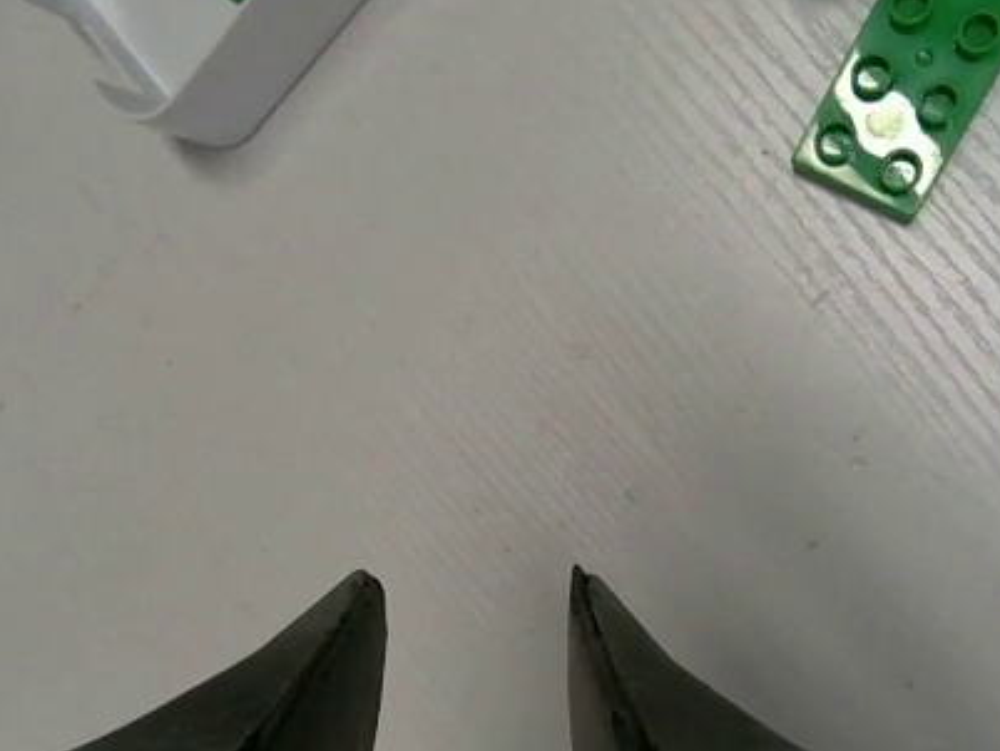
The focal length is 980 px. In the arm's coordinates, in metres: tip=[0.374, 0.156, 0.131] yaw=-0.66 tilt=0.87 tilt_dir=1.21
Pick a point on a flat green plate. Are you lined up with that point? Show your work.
Flat green plate: at (936, 58)
Where the gripper would land if it went straight down: (633, 523)
Error right in the picture ≈ 0.070 m
Error up in the picture ≈ 0.109 m
Picture right, in the arm's axes = (cos(yaw), sin(yaw)) = (cos(-0.66), sin(-0.66)) = (0.790, -0.613)
Picture up, in the arm's axes = (-sin(yaw), cos(yaw)) = (0.613, 0.790)
Move = error right × picture right + error up × picture up = 0.070 × (0.790, -0.613) + 0.109 × (0.613, 0.790) = (0.122, 0.043) m
Target = tip + move = (0.374, 0.156) + (0.122, 0.043) = (0.496, 0.199) m
Distance to move = √(0.122² + 0.043²) = 0.129 m
Lined up (within 0.02 m)? 0.129 ≥ 0.02, so no
